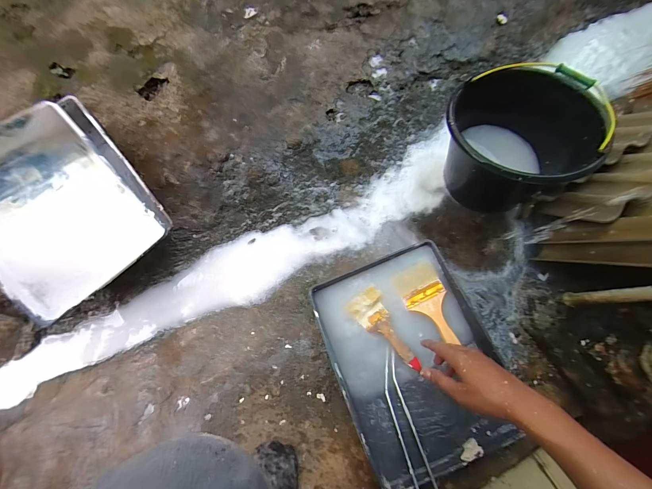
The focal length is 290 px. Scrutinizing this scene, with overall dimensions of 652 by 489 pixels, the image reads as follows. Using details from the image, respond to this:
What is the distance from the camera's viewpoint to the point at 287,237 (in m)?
0.70

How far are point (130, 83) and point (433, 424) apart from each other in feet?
3.48

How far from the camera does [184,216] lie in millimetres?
673

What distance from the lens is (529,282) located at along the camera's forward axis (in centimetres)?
62.0

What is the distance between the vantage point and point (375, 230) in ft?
2.30

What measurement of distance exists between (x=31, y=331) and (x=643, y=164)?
4.423 ft

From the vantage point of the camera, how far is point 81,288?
0.56 meters

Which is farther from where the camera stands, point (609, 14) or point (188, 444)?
point (609, 14)

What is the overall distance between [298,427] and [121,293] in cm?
49.2

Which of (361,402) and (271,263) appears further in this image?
(271,263)

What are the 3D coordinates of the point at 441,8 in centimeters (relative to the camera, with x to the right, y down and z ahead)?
(33.7, -68.9, 83.8)

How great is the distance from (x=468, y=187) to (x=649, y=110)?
21.31 inches

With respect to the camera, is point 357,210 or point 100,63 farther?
point 100,63

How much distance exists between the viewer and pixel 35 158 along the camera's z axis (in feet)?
2.12

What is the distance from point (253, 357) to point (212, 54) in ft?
2.61

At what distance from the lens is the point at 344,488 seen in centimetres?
50.6

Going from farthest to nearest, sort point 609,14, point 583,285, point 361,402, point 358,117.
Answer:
point 609,14, point 358,117, point 583,285, point 361,402

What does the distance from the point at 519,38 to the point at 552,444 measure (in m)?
1.05

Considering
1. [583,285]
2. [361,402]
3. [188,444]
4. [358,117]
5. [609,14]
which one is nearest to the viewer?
[188,444]

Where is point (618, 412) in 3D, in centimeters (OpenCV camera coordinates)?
(52.2, 30.0, 51.3)

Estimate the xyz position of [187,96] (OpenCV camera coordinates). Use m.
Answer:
(-0.356, -0.380, 0.739)

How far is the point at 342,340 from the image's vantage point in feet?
1.81

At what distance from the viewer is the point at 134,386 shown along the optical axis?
592 mm
